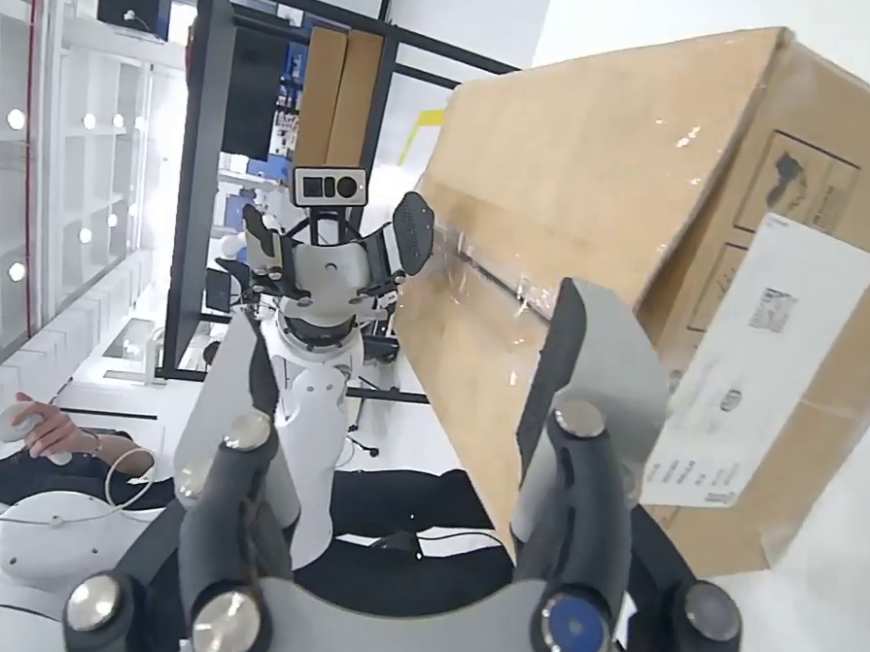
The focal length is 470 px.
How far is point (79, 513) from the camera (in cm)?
47.5
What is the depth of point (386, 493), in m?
1.024
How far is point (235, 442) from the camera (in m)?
0.079
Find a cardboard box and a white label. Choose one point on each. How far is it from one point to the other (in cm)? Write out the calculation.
Cardboard box: at (639, 172), depth ≈ 18.9 cm
White label: at (798, 287), depth ≈ 18.5 cm
Gap across the image ≈ 7.8 cm
Depth gap = 18.9 - 18.5 = 0.4 cm
Total distance = √(gap across the image² + depth gap²) = √(7.8² + 0.4²) = 7.8 cm
